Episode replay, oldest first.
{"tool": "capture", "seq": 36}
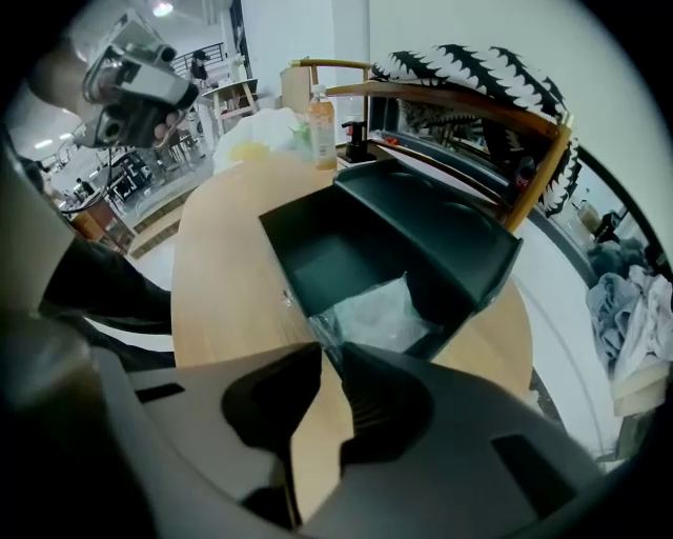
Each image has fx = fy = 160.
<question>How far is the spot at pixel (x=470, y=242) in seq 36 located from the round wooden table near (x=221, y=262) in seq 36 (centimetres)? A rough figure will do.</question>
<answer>36 cm.</answer>
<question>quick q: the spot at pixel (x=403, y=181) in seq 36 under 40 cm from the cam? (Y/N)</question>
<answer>Y.</answer>
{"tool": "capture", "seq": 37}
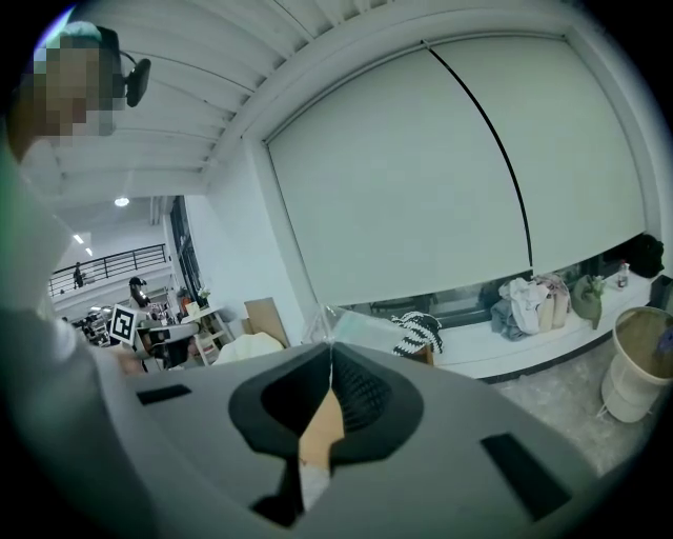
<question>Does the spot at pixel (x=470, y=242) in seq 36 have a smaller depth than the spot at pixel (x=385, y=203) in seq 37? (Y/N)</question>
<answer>Y.</answer>
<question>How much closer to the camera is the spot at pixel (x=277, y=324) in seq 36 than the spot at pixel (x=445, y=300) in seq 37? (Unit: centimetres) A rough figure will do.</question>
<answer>118 cm.</answer>
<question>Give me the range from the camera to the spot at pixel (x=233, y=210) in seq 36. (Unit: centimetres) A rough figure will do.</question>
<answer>34 cm.</answer>
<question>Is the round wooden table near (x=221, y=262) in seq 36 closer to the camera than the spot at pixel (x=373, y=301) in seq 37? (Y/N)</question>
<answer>Y.</answer>
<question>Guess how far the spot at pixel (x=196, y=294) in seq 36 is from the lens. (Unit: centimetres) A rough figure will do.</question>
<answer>21 cm.</answer>
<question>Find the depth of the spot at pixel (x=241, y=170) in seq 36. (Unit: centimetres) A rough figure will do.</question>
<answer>51 cm.</answer>
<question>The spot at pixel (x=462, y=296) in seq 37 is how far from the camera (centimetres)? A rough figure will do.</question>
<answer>132 cm.</answer>
